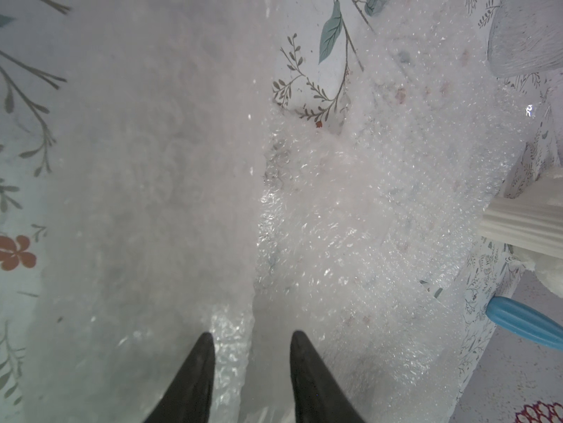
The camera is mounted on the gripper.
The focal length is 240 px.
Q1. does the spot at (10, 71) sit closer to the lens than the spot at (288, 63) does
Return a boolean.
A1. true

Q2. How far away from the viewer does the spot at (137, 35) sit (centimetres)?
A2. approx. 11.0 centimeters

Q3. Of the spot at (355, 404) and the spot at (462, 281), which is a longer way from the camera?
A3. the spot at (462, 281)

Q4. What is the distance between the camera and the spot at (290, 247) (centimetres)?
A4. approx. 19.4 centimeters

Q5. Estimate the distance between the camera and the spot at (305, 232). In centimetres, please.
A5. approx. 19.9 centimeters

